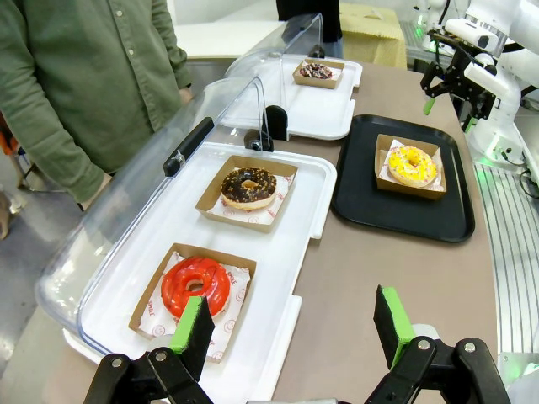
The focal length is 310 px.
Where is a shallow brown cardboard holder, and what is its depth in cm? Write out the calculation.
Pixel: (210, 197)
Edges: (210, 182), (287, 201)
Size in the image = sqrt((287 - 210)^2 + (201 - 182)^2) = 79 px
Real size: about 13.5 cm
Distance from the camera = focal length * real size / size in the image = 310 * 13.5 / 79 = 53.0 cm
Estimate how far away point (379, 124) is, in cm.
67.3
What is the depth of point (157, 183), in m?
0.290
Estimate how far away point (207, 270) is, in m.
0.391
